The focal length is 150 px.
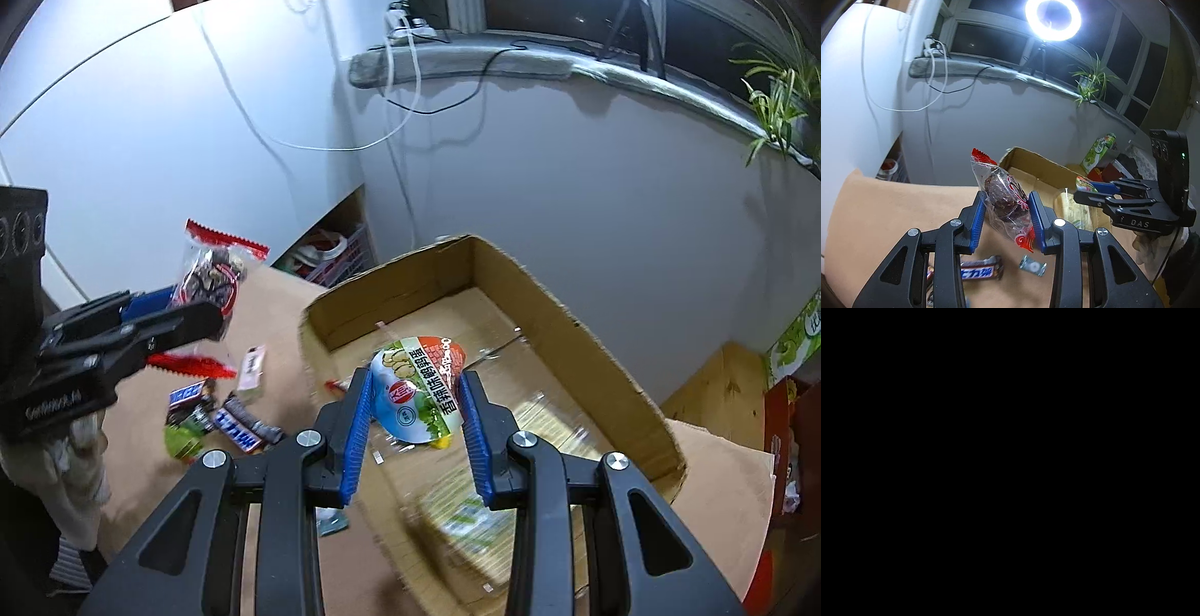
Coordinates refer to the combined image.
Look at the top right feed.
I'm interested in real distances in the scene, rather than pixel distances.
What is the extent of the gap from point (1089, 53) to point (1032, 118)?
51.46 inches

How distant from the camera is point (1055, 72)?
1.226 m

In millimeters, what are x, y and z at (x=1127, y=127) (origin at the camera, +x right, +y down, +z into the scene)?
(910, -232, 814)

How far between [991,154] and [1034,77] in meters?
0.432

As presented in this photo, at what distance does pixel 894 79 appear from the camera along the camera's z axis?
0.351m

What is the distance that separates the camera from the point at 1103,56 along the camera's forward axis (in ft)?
3.597

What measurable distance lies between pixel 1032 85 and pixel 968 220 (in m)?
0.594

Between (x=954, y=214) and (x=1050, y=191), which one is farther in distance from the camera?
(x=1050, y=191)

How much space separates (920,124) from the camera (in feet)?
1.828

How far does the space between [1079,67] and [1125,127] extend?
82.7 centimetres

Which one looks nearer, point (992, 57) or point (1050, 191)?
point (1050, 191)

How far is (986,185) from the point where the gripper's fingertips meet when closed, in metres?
0.036

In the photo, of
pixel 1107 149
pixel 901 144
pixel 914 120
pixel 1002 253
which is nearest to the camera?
pixel 1002 253

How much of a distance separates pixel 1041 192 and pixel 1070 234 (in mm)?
269

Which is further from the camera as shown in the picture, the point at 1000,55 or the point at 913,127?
the point at 1000,55

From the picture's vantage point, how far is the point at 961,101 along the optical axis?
53.7 centimetres

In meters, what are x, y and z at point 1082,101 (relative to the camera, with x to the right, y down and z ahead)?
(0.383, -0.286, 0.637)

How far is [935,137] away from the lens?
61.4 centimetres

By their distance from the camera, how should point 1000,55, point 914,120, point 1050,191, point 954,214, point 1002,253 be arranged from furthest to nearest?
point 1000,55, point 914,120, point 1050,191, point 954,214, point 1002,253

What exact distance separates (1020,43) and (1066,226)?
142.2 cm

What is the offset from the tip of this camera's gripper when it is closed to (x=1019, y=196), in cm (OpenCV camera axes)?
(0.8, -0.6, -2.7)

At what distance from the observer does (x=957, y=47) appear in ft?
3.066

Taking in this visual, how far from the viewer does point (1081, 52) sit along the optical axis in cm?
107.7

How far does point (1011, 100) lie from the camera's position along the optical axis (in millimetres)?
579

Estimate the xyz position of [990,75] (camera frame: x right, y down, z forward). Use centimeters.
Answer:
(-6.5, -31.2, 49.3)

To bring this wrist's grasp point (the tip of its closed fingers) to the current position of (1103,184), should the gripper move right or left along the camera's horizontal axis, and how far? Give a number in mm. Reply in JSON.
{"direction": "right", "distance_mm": 137}

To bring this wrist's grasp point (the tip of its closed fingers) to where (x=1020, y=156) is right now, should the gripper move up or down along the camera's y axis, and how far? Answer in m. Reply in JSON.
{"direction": "up", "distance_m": 0.036}
